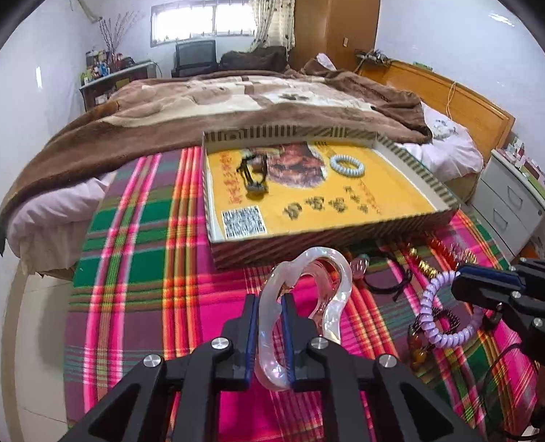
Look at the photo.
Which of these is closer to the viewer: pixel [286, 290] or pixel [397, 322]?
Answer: It looks like pixel [286, 290] is nearer.
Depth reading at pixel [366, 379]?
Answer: 5.8 centimetres, roughly.
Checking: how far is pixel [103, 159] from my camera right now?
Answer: 35.1 centimetres, roughly.
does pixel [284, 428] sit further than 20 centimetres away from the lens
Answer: Nope.
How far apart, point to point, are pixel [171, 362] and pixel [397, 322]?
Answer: ~17.2 centimetres
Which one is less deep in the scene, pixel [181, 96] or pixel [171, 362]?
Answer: Pixel [171, 362], by the look of it.
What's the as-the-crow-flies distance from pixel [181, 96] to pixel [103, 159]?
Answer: Roughly 44.5 centimetres in a straight line.
